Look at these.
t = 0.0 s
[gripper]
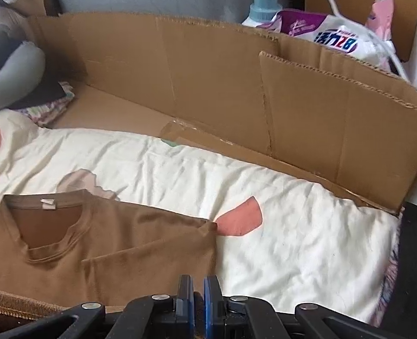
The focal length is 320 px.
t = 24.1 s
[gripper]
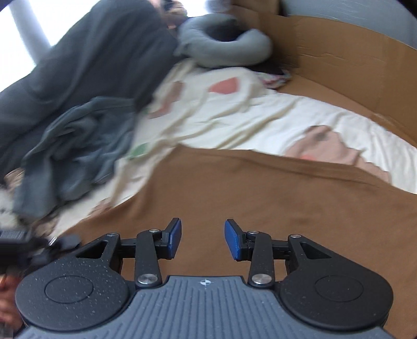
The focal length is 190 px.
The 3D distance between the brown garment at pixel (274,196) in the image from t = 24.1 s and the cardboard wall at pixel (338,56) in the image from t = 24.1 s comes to 17.6 in.
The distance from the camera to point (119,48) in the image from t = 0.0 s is 24.0 in.
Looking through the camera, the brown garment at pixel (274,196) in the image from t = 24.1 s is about 10.9 in away.
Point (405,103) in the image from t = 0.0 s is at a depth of 11.5 in.
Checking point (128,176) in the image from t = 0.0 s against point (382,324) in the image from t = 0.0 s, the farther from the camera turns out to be point (128,176) in the image from t = 0.0 s.
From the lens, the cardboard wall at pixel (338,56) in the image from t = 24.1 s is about 14.2 in away.
